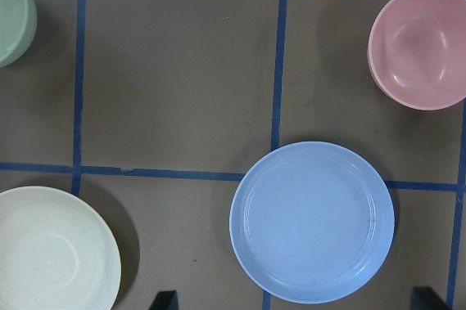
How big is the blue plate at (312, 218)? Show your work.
Physical span ~ 20.2 cm
Edge pixels: (229, 222), (394, 222)
Apparent span = 394 - 229 = 165 px
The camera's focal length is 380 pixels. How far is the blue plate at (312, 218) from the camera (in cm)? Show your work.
Distance = focal length * physical span / apparent span = 380 * 20.2 / 165 = 46.5 cm
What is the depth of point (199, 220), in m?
0.48
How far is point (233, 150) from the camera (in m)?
0.48
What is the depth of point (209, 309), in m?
0.49
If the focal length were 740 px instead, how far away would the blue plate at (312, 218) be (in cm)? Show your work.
Distance = focal length * physical span / apparent span = 740 * 20.2 / 165 = 90.6 cm
